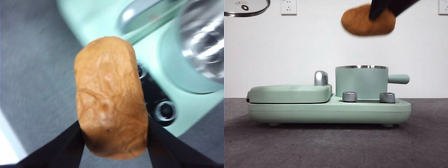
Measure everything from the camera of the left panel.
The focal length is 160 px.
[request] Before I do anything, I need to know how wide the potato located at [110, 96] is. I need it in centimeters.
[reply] 4.6 cm
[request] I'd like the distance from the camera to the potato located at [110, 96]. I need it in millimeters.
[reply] 100 mm
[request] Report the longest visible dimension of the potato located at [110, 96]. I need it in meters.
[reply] 0.086 m
